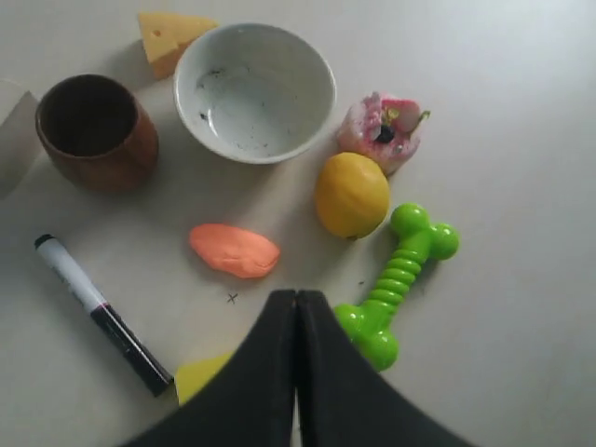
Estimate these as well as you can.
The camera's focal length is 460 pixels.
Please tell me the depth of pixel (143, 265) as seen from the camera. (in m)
About 0.356 m
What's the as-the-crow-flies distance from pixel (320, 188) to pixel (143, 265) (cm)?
About 14.9 cm
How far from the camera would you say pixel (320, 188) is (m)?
About 0.357 m
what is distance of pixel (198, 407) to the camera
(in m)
About 0.067 m
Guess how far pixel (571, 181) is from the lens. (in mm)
About 432 mm
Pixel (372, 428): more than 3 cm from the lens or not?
Yes
